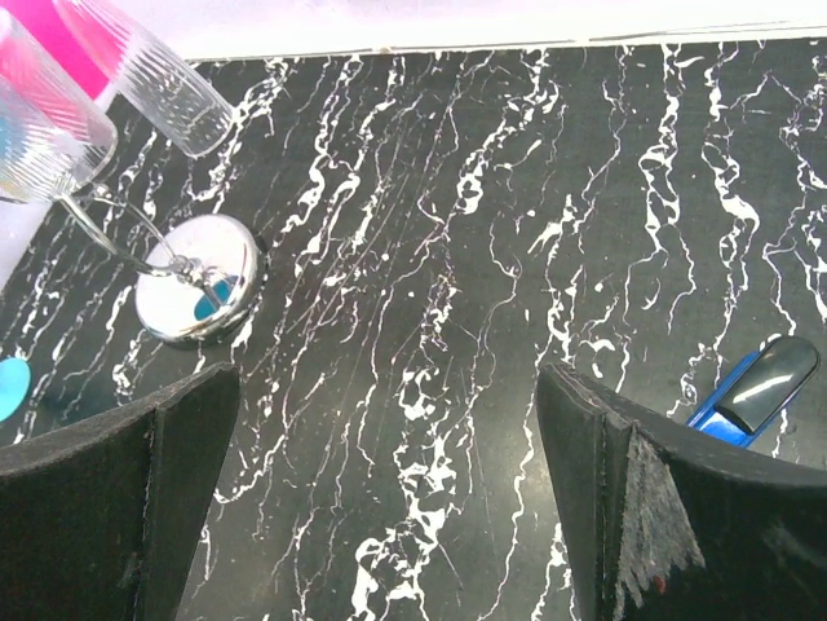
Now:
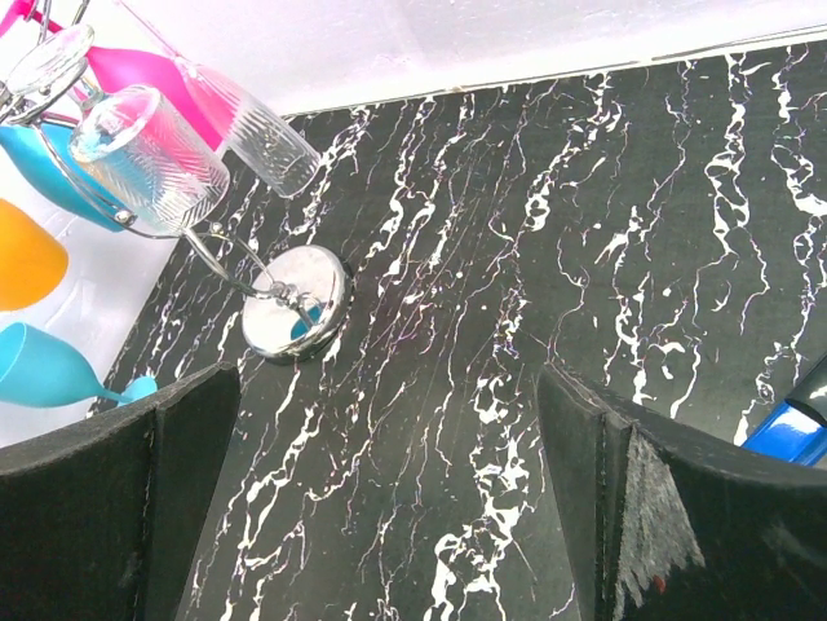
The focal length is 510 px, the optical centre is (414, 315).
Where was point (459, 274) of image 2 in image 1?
[385, 257]
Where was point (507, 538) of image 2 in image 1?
[432, 542]
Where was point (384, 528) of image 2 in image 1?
[300, 532]
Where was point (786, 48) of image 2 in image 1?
[718, 44]
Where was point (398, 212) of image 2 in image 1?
[319, 183]
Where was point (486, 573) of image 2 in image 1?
[410, 579]
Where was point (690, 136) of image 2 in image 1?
[626, 125]
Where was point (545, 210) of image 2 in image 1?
[478, 192]
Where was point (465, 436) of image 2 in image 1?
[390, 433]
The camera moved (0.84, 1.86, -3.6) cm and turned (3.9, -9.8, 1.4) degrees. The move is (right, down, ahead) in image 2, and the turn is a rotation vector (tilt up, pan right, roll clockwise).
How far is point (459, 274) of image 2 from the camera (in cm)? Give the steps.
In image 1: (385, 257)
Lens distortion: small
Without the rotation = (385, 257) rotated by (-3.9, 9.8, -1.4) degrees = (471, 291)
Shift in y = 291 - 274 = 17 px
Pixels from centre = 291 - 315 = -24 px
Depth = (focal length * move down - pixels from centre * move ahead) / shift = (510 * 1.86 - (-24) * (-3.6)) / 17 = (948.6 - 86.4) / 17 = 862.2 / 17 = 50.7 cm
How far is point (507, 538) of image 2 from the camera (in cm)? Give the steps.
In image 1: (432, 542)
Lens distortion: small
Without the rotation = (432, 542) rotated by (-3.9, 9.8, -1.4) degrees = (529, 589)
Shift in y = 589 - 538 = 51 px
Pixels from centre = 589 - 315 = 274 px
Depth = (focal length * move down - pixels from centre * move ahead) / shift = (510 * 1.86 - 274 * (-3.6)) / 51 = (948.6 - (-986.4)) / 51 = 1935 / 51 = 37.9 cm
